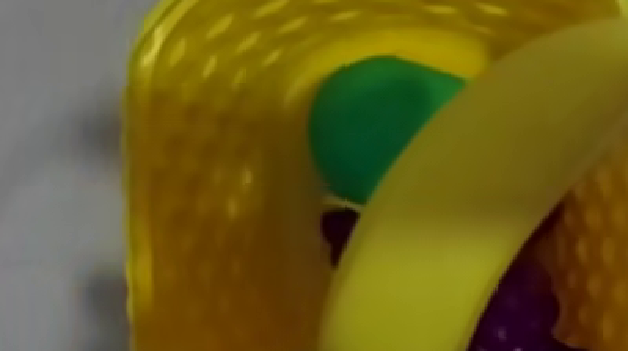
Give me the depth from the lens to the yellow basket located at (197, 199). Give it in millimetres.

256

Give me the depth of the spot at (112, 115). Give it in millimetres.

343

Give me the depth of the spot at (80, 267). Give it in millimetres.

347

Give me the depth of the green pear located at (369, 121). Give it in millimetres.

253

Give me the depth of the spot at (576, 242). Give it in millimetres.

237

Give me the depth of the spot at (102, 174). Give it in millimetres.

344

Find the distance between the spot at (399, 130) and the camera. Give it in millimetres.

247

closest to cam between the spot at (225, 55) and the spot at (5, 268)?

spot at (225, 55)

